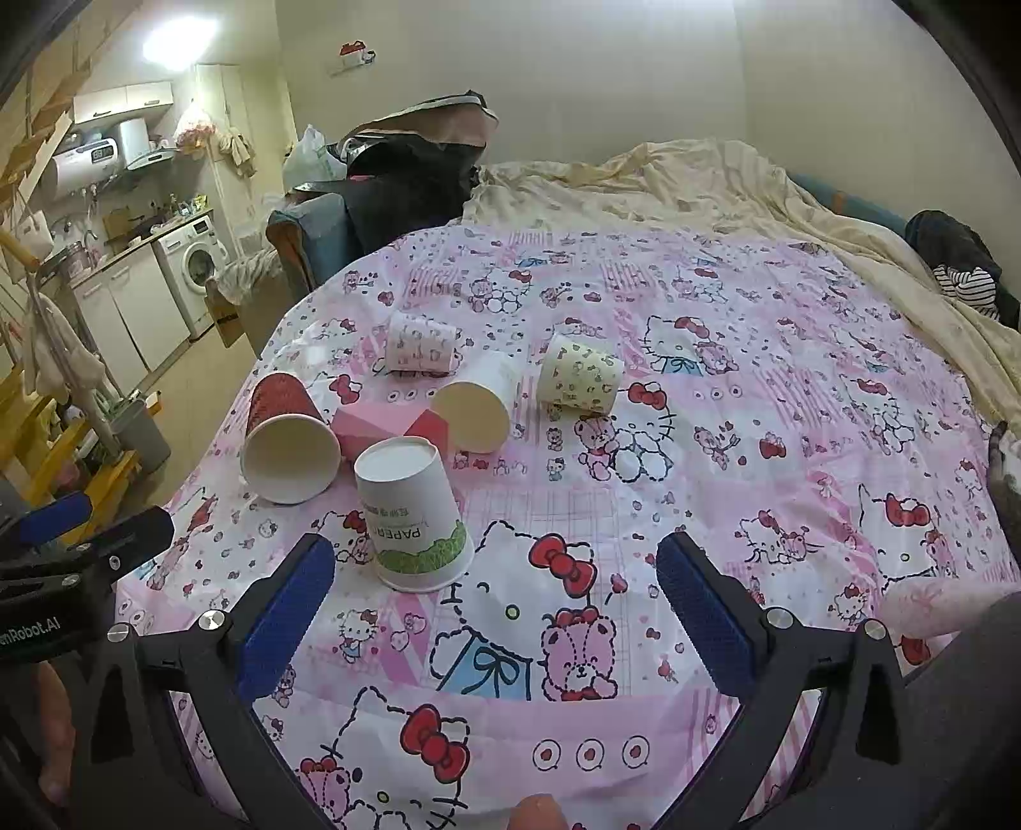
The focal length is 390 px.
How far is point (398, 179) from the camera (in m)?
0.982
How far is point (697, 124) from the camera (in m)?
1.131
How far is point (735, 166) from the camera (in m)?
1.050
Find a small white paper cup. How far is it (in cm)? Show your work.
Location: (579, 376)
Edges: (542, 365), (616, 392)
Apparent size = √((616 - 542)² + (392 - 365)²) = 79 px
Actual size ≈ 7.2 cm
Distance = focal length · actual size / apparent size = 390 · 7.2 / 79 = 35.5 cm
